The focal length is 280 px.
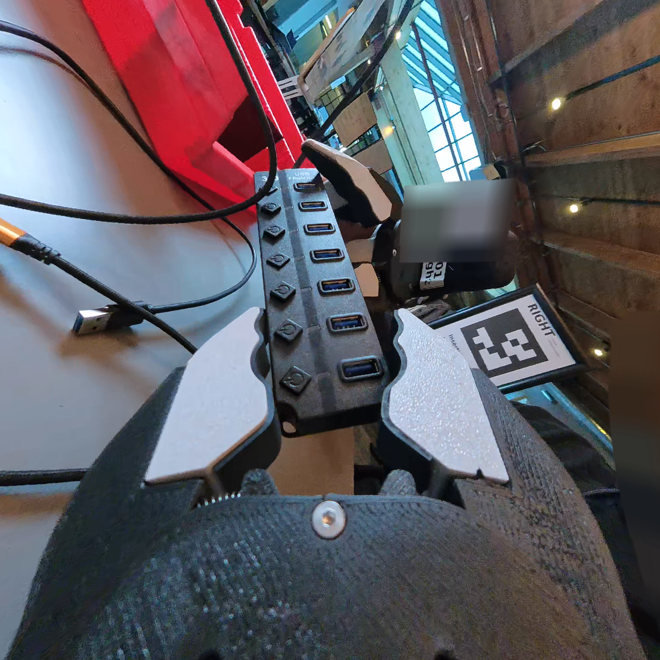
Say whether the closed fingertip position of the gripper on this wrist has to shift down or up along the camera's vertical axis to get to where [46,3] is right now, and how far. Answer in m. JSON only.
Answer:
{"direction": "up", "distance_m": 0.226}

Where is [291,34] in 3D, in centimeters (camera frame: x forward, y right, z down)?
(421.7, -58.4, -450.0)

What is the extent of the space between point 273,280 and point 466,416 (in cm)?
10.0

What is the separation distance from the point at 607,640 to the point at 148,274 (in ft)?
0.743

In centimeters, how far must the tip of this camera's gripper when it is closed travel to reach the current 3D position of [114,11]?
31.8

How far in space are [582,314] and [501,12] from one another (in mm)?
4395

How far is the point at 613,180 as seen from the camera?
312.6 cm

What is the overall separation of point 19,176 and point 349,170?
177 mm

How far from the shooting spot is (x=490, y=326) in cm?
74.9

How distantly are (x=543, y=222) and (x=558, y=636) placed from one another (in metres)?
6.122

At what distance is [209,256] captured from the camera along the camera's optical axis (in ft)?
0.817

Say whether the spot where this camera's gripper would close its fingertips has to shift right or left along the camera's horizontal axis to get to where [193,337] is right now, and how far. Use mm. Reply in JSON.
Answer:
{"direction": "left", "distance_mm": 94}

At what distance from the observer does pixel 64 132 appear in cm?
16.7

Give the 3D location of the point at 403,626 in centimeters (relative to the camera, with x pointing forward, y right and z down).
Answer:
(3.9, 1.0, 4.1)

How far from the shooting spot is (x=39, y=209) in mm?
128

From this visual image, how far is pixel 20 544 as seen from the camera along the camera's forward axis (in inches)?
3.48

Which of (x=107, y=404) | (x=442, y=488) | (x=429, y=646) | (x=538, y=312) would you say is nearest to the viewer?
(x=429, y=646)

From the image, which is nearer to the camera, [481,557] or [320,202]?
[481,557]

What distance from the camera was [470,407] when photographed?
77 mm

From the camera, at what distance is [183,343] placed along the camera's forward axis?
158 mm

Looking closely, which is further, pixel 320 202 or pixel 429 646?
pixel 320 202

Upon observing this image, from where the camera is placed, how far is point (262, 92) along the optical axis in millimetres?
383

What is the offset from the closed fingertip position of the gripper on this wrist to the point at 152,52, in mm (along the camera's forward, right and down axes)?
(78, -142, -213)

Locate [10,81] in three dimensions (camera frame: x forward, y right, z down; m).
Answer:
(0.150, -0.173, -0.134)

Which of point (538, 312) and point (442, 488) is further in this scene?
point (538, 312)

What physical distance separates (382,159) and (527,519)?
2712 mm

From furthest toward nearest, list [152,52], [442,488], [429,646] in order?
1. [152,52]
2. [442,488]
3. [429,646]
